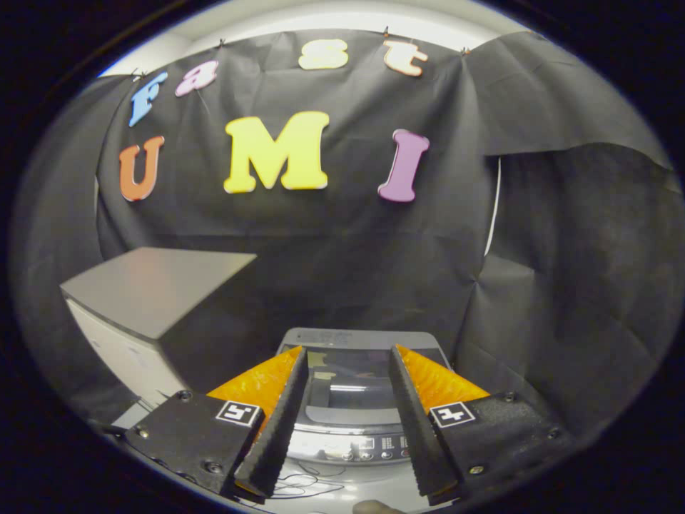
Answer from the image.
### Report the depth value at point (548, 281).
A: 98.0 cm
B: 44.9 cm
B

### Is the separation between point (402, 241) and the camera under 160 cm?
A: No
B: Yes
B

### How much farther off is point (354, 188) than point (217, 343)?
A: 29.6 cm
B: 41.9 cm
B

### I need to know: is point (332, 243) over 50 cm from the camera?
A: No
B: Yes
B

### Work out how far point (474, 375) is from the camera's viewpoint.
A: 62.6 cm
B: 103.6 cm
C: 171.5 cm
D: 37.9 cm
A

